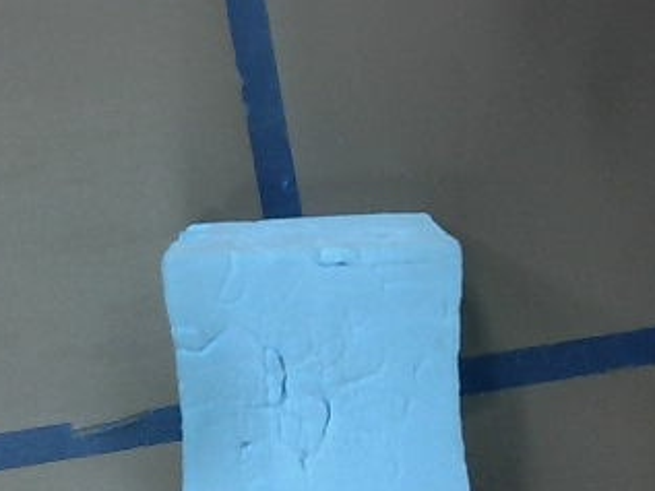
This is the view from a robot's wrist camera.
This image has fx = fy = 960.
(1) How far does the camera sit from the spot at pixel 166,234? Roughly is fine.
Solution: 10 inches
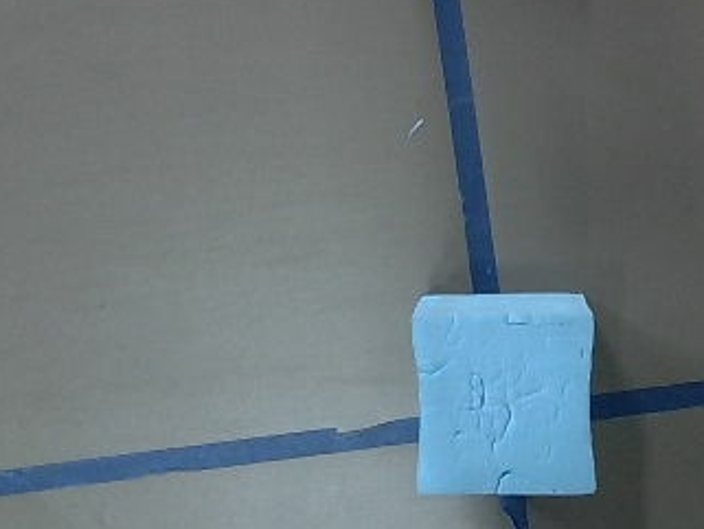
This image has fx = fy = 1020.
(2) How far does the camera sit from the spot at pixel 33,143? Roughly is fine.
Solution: 16 inches
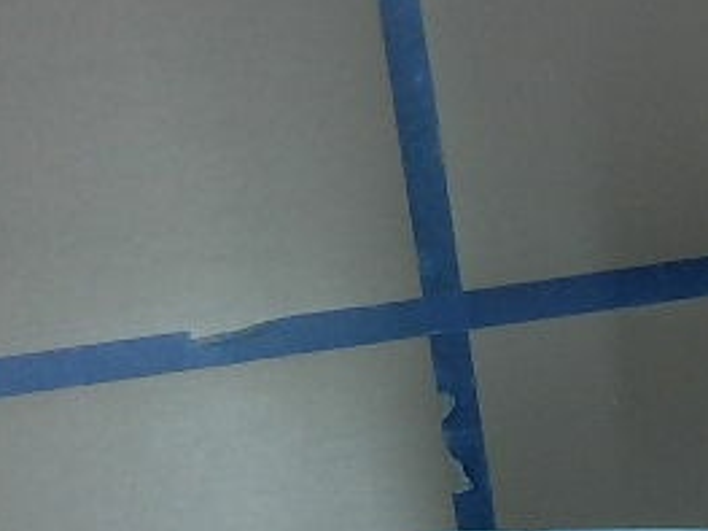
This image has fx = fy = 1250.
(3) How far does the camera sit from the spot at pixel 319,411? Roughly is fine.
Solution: 13 inches
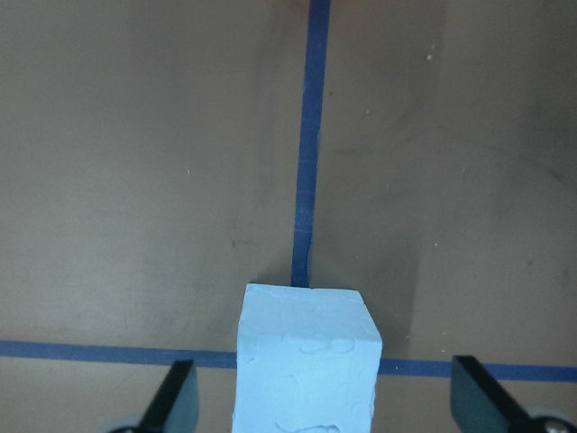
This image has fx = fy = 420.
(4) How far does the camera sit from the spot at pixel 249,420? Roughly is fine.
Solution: 7 inches
